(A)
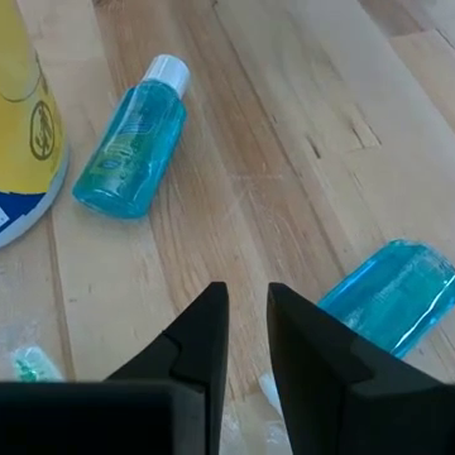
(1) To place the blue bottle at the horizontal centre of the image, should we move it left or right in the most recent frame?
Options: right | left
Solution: right
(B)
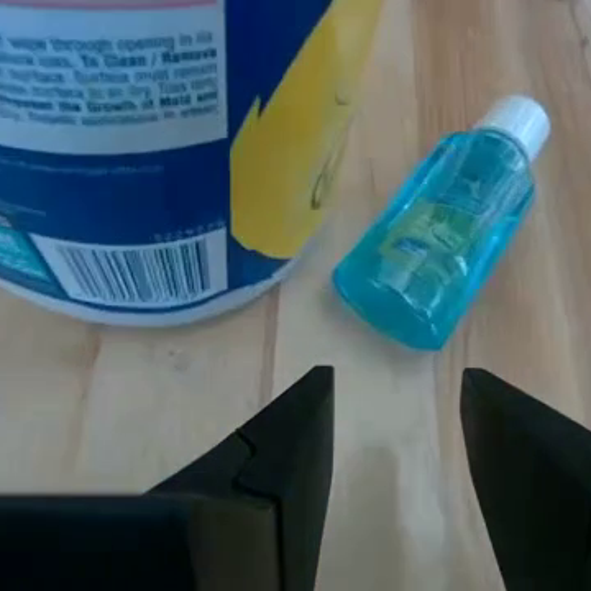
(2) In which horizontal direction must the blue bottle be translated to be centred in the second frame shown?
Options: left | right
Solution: left
